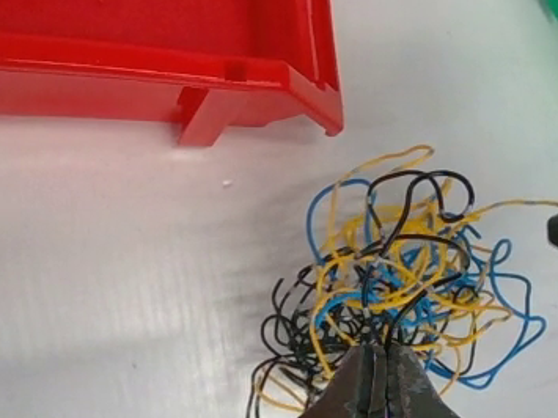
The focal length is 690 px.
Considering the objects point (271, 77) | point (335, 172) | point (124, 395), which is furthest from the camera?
point (335, 172)

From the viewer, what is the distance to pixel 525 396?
0.322 m

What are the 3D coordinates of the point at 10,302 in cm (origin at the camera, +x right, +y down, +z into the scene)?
(-9.9, 3.6, 27.1)

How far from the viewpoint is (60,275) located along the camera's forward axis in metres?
0.277

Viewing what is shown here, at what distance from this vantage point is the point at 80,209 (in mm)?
285

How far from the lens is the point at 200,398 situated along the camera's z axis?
11.08 inches

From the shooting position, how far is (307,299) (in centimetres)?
30.0

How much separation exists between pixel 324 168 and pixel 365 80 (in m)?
0.050

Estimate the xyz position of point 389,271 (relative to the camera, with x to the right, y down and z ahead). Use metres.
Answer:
(0.047, 0.027, 0.286)

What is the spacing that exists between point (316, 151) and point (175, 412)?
0.129 m

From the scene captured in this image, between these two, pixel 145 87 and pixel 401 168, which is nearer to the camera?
pixel 145 87

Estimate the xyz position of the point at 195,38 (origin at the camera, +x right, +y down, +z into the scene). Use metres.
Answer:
(-0.034, -0.071, 0.308)

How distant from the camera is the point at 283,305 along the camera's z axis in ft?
0.979

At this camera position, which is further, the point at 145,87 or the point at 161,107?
the point at 161,107

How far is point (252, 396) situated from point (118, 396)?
0.053 m

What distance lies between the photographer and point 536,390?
0.324m

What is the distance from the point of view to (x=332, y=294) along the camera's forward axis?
11.02 inches

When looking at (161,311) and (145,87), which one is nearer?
(145,87)

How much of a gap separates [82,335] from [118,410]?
0.032 m

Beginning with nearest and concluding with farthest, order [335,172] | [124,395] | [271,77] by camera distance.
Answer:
[271,77], [124,395], [335,172]

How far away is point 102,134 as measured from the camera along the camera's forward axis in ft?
0.961

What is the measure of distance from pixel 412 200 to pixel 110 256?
13.7cm

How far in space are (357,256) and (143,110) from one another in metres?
0.104
